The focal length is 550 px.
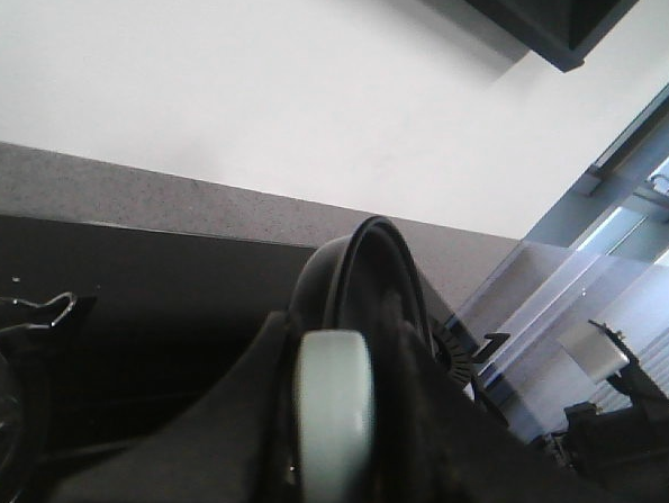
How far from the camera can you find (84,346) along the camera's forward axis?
0.381 m

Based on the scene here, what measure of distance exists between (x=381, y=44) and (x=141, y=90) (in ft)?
0.848

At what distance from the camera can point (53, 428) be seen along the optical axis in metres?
0.330

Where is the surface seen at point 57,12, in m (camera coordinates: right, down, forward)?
(-0.217, -0.187, 0.433)

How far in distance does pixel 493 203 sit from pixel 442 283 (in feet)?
0.797

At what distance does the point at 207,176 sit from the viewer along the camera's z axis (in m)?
0.625

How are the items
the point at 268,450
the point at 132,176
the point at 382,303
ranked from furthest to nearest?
the point at 132,176 → the point at 382,303 → the point at 268,450

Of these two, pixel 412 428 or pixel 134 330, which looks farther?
pixel 134 330

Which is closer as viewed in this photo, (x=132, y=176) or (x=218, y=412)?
(x=218, y=412)

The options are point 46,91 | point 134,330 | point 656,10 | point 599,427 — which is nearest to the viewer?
point 599,427

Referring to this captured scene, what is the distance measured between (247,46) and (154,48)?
87 mm

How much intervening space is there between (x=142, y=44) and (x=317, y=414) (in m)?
0.471

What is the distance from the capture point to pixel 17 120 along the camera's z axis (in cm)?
48.4

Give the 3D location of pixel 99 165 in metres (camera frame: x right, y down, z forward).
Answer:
(-0.233, -0.085, 0.553)

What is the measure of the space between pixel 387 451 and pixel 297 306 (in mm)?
83

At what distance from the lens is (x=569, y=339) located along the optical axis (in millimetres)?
332

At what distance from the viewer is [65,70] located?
1.539ft

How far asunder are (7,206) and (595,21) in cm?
64.3

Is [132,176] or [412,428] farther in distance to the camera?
[132,176]

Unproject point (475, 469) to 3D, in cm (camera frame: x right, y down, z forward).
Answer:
(1.7, 2.6, 6.6)

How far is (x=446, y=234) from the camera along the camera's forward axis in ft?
3.111

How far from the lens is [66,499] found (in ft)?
0.181

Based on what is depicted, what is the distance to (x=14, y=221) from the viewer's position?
1.449 ft
